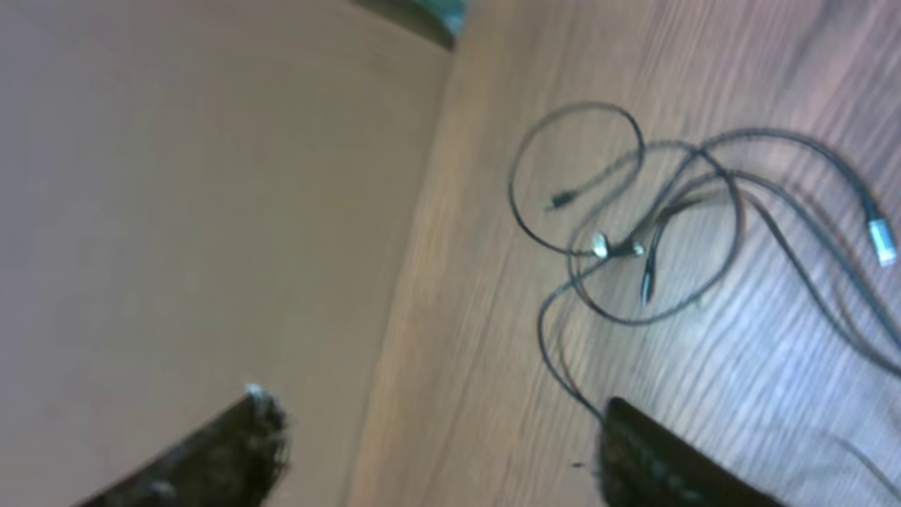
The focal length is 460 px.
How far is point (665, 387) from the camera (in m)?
0.40
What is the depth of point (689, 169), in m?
0.39
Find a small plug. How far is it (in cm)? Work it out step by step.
Pixel: (880, 233)
Opposite edges: (875, 218), (890, 264)
Apparent size = sqrt((890 - 875)^2 + (264 - 218)^2) = 48 px
Actual size ≈ 3.2 cm
Depth = focal length * actual size / apparent size = 460 * 3.2 / 48 = 30.7 cm
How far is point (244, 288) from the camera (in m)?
0.52
